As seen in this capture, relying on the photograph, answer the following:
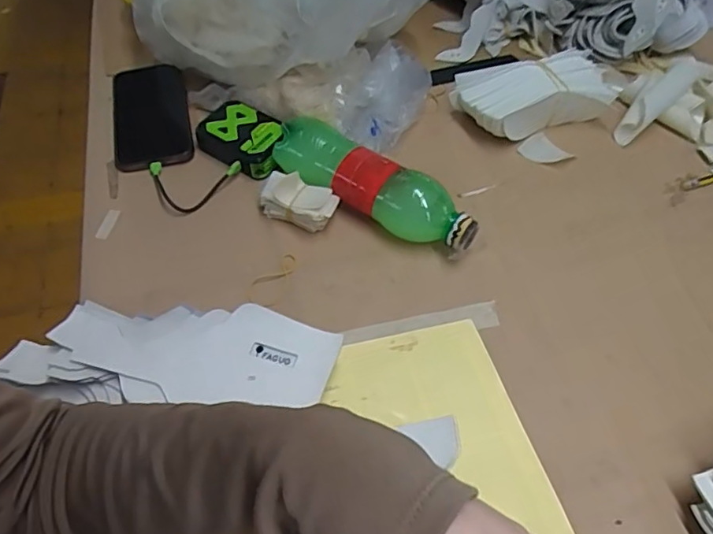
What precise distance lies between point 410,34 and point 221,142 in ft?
0.929

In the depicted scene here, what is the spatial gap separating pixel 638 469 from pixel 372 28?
0.452 m

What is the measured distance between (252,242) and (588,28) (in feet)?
1.511

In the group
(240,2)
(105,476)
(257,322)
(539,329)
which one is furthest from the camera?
(240,2)

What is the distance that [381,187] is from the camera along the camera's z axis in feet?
1.582

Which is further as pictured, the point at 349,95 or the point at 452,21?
the point at 452,21

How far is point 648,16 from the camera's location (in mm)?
607

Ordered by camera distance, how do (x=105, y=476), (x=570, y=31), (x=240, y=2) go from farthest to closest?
(x=570, y=31) > (x=240, y=2) > (x=105, y=476)

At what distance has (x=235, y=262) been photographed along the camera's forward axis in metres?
0.483

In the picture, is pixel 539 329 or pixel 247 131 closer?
pixel 539 329

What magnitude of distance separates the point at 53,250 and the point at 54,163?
0.337 metres

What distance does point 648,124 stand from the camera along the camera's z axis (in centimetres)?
58.4

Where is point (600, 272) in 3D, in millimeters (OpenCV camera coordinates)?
(210, 5, 490)

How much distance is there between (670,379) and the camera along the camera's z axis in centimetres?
42.8

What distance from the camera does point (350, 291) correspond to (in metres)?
0.474

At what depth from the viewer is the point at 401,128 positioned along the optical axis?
56.4 centimetres

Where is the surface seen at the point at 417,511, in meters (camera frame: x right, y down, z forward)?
(0.019, 0.078, 0.180)

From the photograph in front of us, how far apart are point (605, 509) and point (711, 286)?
22.6 centimetres

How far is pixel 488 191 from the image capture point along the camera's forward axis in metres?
0.548

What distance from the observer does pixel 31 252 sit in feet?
4.281

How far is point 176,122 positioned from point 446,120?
30.6 cm

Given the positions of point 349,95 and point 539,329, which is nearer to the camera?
point 539,329

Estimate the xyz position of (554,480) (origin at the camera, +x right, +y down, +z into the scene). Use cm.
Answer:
(13.5, 14.6, 39.1)
